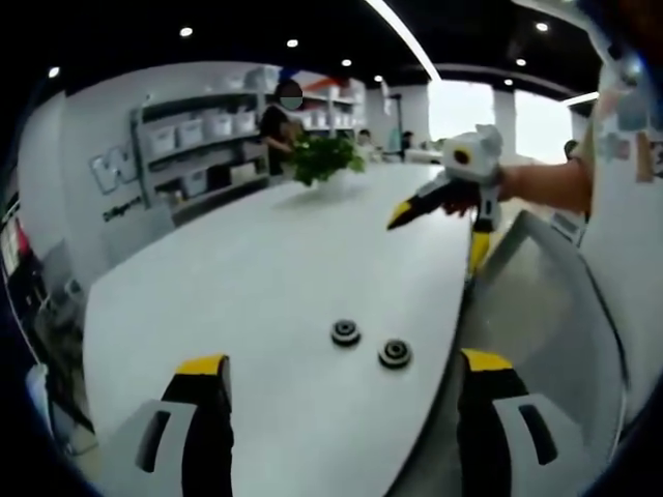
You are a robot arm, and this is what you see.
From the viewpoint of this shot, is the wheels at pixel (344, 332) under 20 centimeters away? no
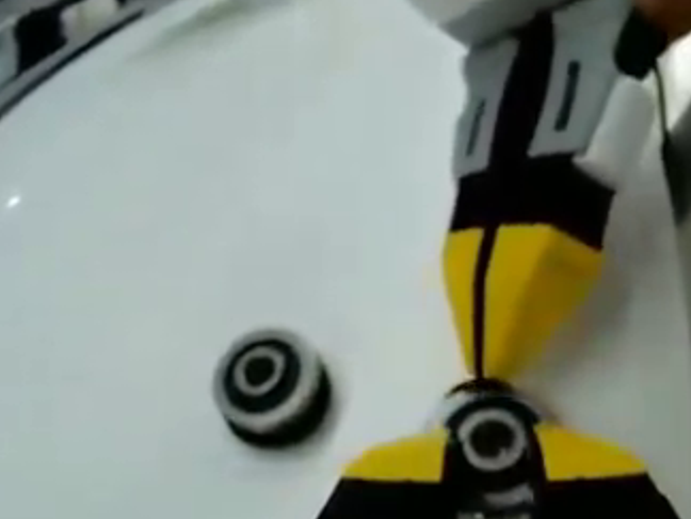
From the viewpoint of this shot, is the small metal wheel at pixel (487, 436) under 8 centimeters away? no
